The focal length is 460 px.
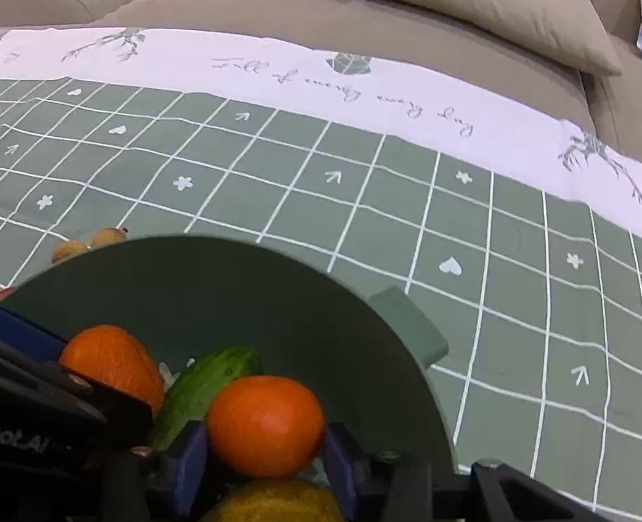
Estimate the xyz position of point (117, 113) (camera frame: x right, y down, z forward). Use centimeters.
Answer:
(-17.7, -13.8, 37.3)

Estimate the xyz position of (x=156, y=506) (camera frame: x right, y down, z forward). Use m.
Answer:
(-0.034, 0.051, 0.083)

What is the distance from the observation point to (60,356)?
14.9cm

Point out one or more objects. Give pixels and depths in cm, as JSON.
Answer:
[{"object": "beige sofa", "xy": [397, 50], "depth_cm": 49.0}, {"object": "yellow fruit", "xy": [273, 509], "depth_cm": 13.2}]

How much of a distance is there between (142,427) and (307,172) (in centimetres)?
23.2

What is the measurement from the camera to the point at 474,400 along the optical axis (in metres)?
0.226

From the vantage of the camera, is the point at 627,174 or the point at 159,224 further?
the point at 627,174

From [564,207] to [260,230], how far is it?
245mm

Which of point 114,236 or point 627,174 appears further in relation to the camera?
point 627,174

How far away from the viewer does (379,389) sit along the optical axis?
0.536 feet

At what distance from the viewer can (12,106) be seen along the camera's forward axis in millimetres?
388

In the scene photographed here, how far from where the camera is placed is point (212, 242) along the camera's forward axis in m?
0.176

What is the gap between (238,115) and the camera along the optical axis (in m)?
0.374

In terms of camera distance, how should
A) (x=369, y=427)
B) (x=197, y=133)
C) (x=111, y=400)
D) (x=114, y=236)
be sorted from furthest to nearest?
(x=197, y=133)
(x=114, y=236)
(x=369, y=427)
(x=111, y=400)

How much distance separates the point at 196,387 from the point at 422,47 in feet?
1.568

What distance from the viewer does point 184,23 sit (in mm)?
522

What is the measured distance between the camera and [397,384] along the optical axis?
0.156 meters

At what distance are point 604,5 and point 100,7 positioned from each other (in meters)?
1.003
